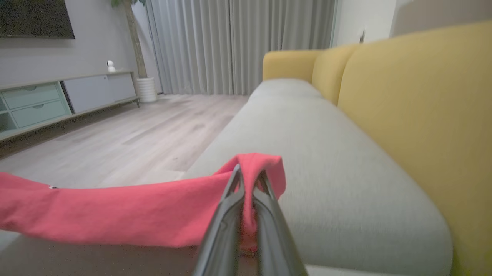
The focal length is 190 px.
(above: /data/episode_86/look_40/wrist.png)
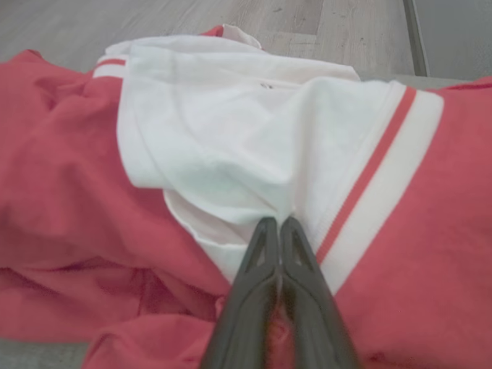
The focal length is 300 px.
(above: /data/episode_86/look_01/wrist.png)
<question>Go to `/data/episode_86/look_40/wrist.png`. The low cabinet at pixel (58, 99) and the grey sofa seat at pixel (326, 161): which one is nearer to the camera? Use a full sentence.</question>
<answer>The nearer to the camera, of the low cabinet at pixel (58, 99) and the grey sofa seat at pixel (326, 161), is the grey sofa seat.</answer>
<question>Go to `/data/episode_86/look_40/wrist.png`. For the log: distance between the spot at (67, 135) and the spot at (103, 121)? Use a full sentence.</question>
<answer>The spot at (67, 135) and the spot at (103, 121) sit about 0.43 metres from each other.</answer>
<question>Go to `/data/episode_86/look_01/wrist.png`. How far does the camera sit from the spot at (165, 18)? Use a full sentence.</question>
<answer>The spot at (165, 18) appears at a camera distance of 1.12 metres.</answer>
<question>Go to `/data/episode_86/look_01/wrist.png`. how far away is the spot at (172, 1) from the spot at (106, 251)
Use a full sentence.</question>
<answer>The distance of the spot at (106, 251) from the spot at (172, 1) is about 1.30 metres.</answer>
